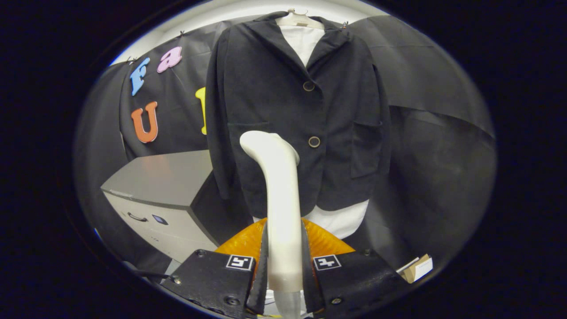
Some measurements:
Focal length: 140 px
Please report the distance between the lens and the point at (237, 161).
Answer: About 11 in.
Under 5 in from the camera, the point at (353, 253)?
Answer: Yes.
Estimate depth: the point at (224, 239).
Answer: About 12 in.
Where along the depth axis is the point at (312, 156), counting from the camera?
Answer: About 11 in.
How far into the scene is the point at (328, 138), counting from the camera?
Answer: About 11 in.
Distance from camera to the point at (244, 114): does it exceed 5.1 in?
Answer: Yes.
